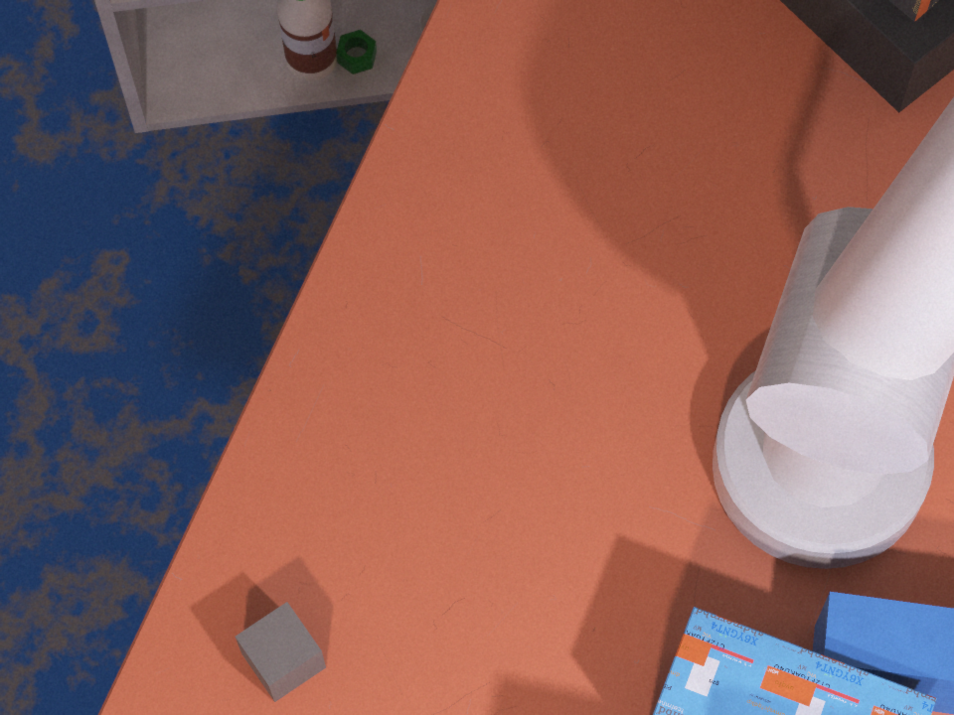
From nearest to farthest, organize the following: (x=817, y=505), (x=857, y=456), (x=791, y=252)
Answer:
1. (x=857, y=456)
2. (x=817, y=505)
3. (x=791, y=252)

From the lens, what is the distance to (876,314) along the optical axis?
1023mm

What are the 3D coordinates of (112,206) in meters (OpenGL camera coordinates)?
(-0.380, 0.158, -2.357)

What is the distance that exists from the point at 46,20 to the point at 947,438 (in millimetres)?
1425

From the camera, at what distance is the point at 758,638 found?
1.17 metres

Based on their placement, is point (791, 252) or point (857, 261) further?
point (791, 252)

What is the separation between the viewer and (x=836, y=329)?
1.06 m

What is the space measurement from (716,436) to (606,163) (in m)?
0.20

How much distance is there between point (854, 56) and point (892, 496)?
0.964 ft

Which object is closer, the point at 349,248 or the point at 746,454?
the point at 746,454

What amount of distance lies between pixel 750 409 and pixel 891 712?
0.18m

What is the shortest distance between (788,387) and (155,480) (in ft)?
4.10

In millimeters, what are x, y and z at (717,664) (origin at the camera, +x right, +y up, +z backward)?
(125, -159, -1168)

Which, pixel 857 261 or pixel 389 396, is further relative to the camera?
pixel 389 396

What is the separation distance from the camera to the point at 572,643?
1.25m

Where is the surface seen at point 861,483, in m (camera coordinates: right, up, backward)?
(0.207, -0.068, -1.216)

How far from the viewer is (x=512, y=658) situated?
1.25 meters

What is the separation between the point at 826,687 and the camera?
3.815 feet

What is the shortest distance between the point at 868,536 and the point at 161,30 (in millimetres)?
1383

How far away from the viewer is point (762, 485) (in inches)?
49.26

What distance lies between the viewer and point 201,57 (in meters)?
2.41

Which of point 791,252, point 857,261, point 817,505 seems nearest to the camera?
point 857,261

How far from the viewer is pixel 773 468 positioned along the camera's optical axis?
1.24 metres
